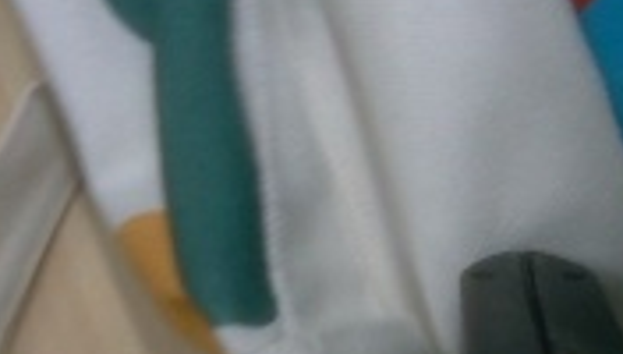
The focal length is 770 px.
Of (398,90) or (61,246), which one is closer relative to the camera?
(398,90)

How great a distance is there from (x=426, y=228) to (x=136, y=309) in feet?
0.325

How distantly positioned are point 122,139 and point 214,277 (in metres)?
0.047

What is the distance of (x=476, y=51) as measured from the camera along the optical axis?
126 mm

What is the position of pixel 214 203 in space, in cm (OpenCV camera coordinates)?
(-1.8, 0.6, 15.8)

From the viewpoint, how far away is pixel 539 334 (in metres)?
0.085

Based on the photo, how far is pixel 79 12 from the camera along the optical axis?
19.9 cm

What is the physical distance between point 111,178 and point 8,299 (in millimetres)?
47

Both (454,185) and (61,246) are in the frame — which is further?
(61,246)

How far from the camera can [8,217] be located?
211 millimetres

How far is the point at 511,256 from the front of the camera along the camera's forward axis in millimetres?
114

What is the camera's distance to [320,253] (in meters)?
0.148

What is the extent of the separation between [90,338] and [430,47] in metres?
0.117

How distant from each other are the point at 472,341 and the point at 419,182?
4.5 cm

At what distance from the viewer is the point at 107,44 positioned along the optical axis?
7.67 inches

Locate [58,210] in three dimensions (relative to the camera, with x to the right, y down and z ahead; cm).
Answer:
(-6.4, 0.9, 21.2)

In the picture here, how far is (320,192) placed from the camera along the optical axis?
0.152 meters

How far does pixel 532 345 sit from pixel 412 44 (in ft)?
0.207

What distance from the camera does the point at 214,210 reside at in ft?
0.518

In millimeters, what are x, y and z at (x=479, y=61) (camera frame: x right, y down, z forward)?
(28, -19, 126)
